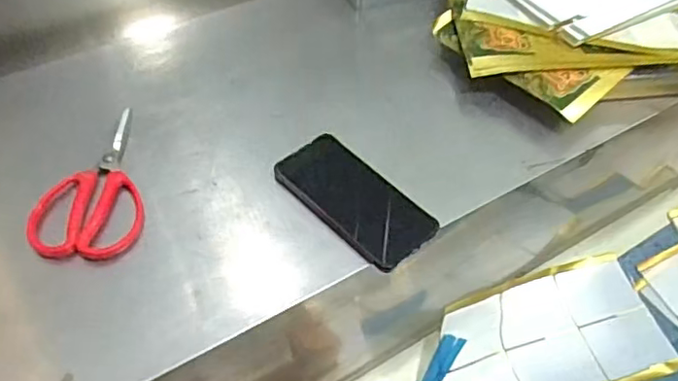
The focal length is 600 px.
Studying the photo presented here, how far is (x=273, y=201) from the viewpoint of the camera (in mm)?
587

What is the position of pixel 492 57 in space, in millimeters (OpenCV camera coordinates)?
(170, -147, 666)

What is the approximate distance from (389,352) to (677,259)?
54.2cm

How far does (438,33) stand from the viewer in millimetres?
721

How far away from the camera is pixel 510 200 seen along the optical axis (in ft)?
3.39

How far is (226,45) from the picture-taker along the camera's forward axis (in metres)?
0.72

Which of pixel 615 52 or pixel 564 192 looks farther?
pixel 564 192

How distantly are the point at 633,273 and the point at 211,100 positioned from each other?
73.9 cm

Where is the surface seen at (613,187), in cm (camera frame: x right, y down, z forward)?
(49.0, -0.6, 106.6)

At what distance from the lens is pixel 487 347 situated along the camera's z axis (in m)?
0.88

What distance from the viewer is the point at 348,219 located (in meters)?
0.58

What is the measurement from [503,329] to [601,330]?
0.16 meters

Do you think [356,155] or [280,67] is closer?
[356,155]

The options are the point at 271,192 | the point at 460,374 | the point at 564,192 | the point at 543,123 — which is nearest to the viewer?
the point at 271,192

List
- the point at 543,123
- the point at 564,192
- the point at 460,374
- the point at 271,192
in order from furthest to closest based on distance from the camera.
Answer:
the point at 564,192
the point at 460,374
the point at 543,123
the point at 271,192

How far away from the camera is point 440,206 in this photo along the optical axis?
0.59 m

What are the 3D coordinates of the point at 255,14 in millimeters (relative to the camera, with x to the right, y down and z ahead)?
(-105, -222, 768)

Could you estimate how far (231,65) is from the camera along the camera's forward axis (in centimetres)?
70.4

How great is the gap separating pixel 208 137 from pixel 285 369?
330mm

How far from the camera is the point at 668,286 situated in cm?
97.4

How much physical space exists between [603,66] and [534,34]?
0.09 metres

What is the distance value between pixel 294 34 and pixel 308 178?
0.25 m

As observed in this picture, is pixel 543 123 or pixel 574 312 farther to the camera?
pixel 574 312
